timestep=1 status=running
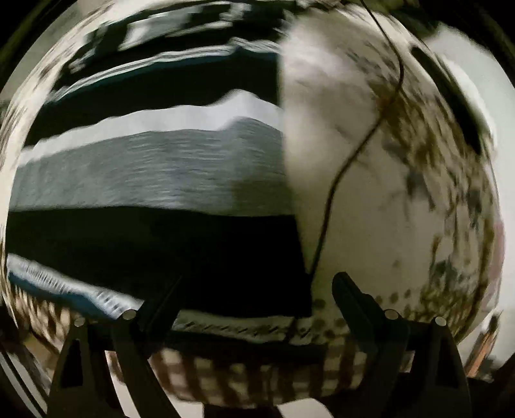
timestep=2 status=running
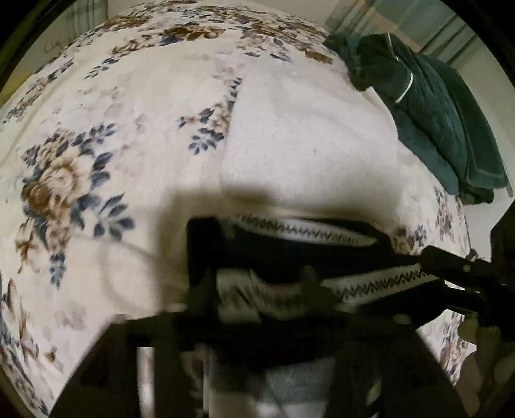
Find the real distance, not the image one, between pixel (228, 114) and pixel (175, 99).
88 millimetres

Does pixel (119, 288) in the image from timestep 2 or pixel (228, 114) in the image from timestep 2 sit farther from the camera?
pixel (228, 114) in the image from timestep 2

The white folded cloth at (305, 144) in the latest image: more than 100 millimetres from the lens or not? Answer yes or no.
yes

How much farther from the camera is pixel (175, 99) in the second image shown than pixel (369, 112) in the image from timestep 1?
67 millimetres

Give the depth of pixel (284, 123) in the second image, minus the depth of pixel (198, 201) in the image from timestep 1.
85 millimetres

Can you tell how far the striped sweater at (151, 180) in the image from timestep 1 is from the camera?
136 millimetres

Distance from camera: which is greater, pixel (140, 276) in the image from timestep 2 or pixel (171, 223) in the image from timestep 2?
pixel (171, 223) in the image from timestep 2

